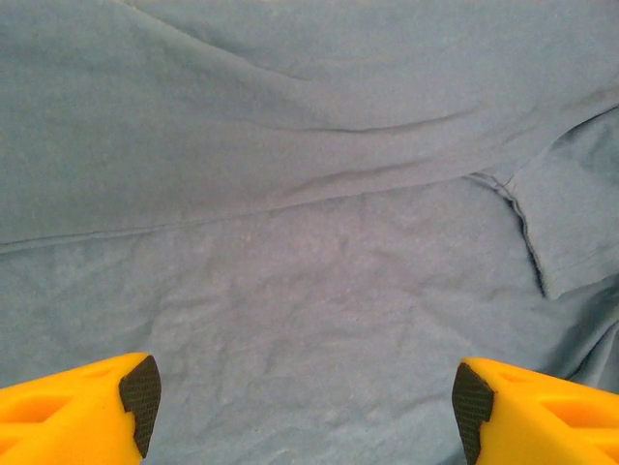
(1) i need the depth for the point at 251,37
Tell me briefly.
Solution: About 21.8 centimetres.
(2) what is distance of the point at 74,272 to the camera
Tell me briefly.
Solution: Close to 18.7 centimetres.
(3) Find out if the point at 168,447 is farther than 40 centimetres from the camera
Answer yes or no.
Solution: no
(4) Estimate depth: the point at 343,51. Tell me briefly.
Solution: Roughly 23.5 centimetres from the viewpoint.
(5) distance camera the point at 16,339
Tell me briefly.
Solution: Depth: 17.9 centimetres.
(6) please estimate depth for the point at 467,84
Tell me briefly.
Solution: 26.2 centimetres, roughly.
